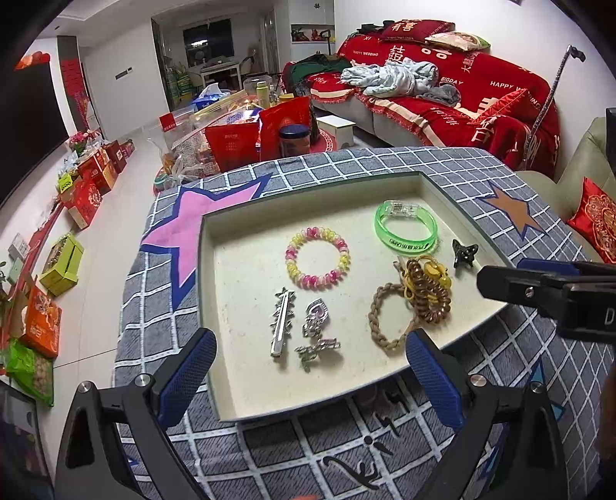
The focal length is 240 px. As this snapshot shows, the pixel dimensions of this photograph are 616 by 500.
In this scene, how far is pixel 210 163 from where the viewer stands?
650 millimetres

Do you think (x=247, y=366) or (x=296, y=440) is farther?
(x=247, y=366)

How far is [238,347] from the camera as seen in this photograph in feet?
0.601

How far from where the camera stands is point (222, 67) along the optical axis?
3599 millimetres

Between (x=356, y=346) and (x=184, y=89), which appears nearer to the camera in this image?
(x=356, y=346)

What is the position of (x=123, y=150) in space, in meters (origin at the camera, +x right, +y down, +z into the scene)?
(-2.268, -1.358, 1.953)

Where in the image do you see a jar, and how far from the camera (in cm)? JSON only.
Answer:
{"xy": [294, 140], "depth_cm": 62.8}

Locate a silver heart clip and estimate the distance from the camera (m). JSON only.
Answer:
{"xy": [316, 314], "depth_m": 0.195}

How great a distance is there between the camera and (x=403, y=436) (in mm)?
132

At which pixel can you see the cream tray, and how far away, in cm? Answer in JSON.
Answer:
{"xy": [246, 269], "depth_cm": 23.4}

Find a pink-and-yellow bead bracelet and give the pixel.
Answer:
(318, 258)

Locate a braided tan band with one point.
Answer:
[385,319]

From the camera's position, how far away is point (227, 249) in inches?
9.95

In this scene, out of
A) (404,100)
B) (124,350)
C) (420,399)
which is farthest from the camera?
(404,100)

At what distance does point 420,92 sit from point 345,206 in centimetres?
147.3

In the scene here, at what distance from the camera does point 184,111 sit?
623 mm

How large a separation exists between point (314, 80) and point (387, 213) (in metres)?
2.283

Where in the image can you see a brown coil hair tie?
[427,296]

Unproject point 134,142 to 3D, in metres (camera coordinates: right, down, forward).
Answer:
(-2.700, -1.863, 2.545)

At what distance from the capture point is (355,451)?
127mm

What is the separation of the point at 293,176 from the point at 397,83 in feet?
4.185

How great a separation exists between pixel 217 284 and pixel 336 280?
0.117 metres

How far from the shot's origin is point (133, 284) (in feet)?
0.743
